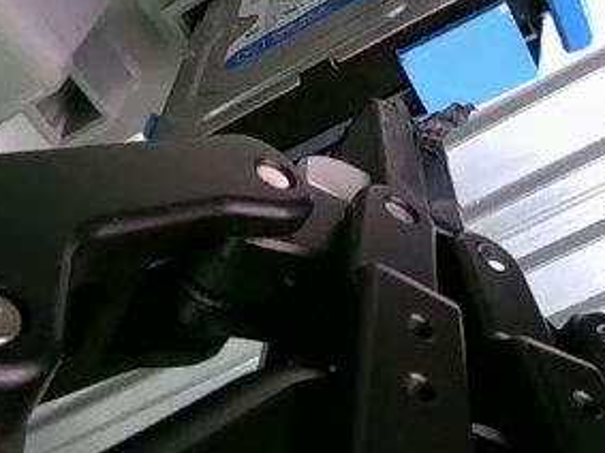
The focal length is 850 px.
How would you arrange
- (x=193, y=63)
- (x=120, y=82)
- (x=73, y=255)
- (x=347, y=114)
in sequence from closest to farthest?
(x=73, y=255) → (x=347, y=114) → (x=193, y=63) → (x=120, y=82)

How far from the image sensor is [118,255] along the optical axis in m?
0.094

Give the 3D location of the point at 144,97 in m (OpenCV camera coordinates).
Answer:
(-0.067, -0.055, 0.360)

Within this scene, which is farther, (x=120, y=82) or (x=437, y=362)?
(x=120, y=82)

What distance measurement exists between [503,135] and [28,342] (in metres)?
0.320

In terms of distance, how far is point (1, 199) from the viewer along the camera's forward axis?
86mm

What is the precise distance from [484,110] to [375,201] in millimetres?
256

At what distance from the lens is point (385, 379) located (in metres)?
0.083

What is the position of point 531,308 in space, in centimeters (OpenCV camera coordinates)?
(3.2, 1.2, 11.8)

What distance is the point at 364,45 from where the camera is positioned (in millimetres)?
188

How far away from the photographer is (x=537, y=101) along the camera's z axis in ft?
1.179

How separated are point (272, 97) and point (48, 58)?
0.188 feet

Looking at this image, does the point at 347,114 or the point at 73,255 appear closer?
the point at 73,255

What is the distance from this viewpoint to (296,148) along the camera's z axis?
0.202 metres

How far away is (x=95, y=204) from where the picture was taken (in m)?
0.092

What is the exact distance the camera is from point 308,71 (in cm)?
19.1

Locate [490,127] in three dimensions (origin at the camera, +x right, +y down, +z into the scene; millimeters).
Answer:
(82, -43, 367)

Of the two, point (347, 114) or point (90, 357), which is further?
point (347, 114)

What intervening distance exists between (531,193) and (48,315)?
1.093 feet

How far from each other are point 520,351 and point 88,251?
5.1 centimetres

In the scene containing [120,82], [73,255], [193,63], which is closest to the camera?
[73,255]

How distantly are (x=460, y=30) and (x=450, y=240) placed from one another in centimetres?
7.0

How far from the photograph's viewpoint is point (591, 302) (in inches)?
16.35
